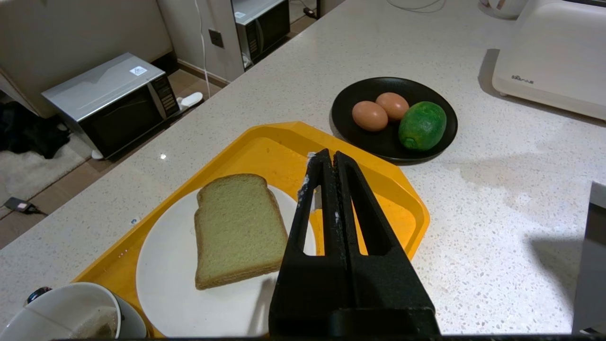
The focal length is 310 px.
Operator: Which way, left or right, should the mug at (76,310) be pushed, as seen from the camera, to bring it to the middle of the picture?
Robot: right
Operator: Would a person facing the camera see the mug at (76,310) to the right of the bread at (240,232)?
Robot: yes
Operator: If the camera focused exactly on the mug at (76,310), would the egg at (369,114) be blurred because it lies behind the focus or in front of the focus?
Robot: behind the focus
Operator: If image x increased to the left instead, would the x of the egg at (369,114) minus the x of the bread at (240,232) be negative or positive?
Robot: negative
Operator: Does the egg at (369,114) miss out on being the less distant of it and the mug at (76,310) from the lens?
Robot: yes
